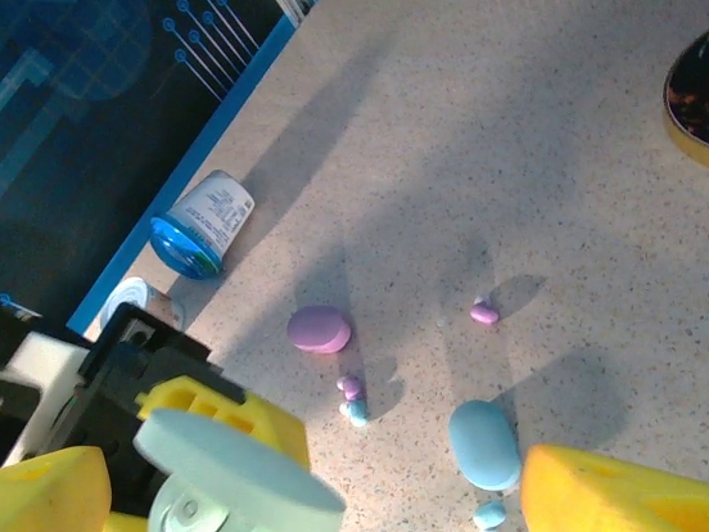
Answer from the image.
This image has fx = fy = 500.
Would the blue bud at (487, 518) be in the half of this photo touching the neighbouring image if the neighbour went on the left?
no
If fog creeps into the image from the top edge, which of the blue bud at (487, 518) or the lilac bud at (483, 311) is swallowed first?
the lilac bud
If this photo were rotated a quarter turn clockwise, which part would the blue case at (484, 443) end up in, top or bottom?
bottom
